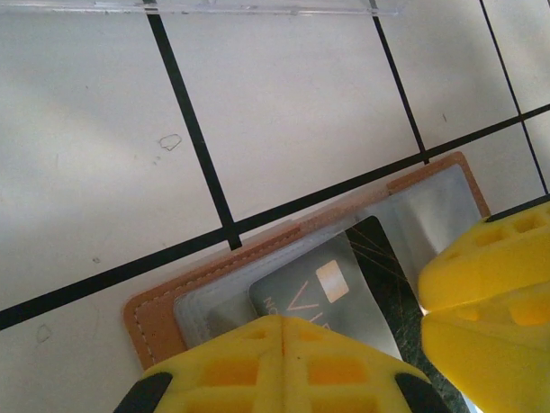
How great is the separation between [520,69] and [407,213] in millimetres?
152

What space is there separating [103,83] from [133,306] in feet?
0.195

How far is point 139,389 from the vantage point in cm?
6.0

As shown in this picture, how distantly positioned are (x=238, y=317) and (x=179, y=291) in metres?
0.018

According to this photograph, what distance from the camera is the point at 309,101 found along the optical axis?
0.425 feet

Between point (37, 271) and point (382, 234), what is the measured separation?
0.105m

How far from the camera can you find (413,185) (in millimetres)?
150

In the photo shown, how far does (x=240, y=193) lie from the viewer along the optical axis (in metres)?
0.110

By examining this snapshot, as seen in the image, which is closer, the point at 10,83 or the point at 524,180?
the point at 10,83

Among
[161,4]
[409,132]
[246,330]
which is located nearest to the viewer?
[246,330]

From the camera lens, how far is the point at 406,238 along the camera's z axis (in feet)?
0.461

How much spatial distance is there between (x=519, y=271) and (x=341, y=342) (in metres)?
0.074

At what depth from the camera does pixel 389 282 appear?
4.85 inches

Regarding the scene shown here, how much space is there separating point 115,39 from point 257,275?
78 millimetres

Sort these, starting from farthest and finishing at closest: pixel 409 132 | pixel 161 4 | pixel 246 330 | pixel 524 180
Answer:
pixel 524 180 > pixel 409 132 > pixel 161 4 > pixel 246 330

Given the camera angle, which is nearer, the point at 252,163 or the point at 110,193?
the point at 110,193

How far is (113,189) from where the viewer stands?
92 millimetres

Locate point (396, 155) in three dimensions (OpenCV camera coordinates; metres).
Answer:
(0.051, -0.021, 0.149)

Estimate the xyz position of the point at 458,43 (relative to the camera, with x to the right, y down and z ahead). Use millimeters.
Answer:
(98, -87, 188)

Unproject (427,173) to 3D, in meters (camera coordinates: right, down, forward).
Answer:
(0.067, -0.015, 0.156)

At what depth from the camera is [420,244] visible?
5.68 inches

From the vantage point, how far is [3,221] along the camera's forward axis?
7.9cm
